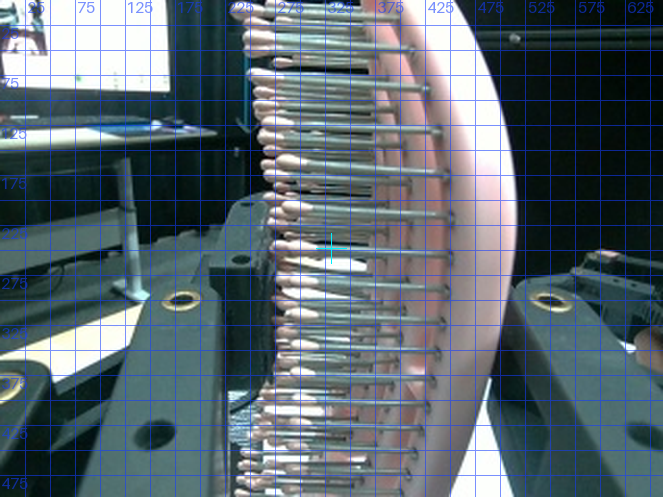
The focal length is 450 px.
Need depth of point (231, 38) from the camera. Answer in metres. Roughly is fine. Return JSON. {"value_m": 2.3}
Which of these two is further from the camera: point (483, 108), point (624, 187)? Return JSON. {"value": "point (624, 187)"}
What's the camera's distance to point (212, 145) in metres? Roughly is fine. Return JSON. {"value_m": 1.4}
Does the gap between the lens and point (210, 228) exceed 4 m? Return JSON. {"value": false}
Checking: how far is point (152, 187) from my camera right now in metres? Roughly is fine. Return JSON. {"value_m": 2.3}
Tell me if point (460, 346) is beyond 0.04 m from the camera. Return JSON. {"value": true}
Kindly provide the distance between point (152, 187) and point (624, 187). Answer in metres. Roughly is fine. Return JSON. {"value_m": 2.0}
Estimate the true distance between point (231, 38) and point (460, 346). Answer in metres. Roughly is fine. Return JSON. {"value_m": 2.5}
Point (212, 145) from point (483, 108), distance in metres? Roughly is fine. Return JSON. {"value_m": 1.4}
